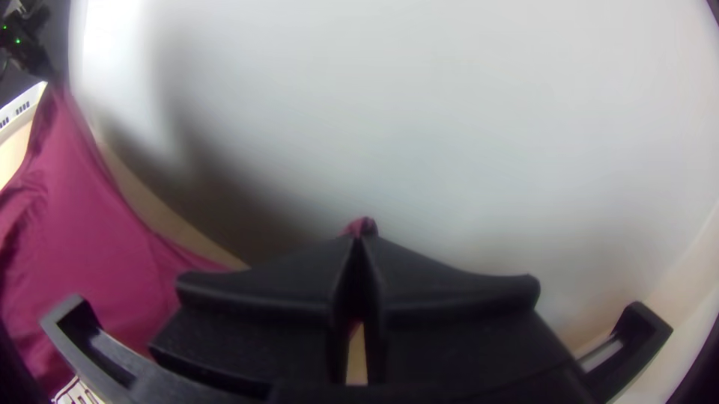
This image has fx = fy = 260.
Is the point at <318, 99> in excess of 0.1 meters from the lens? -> Yep.
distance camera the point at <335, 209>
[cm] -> 32.0 centimeters.
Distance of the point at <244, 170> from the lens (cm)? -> 33.6 centimeters.
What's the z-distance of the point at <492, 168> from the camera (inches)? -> 9.4 inches.
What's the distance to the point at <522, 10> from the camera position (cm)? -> 15.7 centimeters.
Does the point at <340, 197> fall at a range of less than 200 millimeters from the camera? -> Nope.
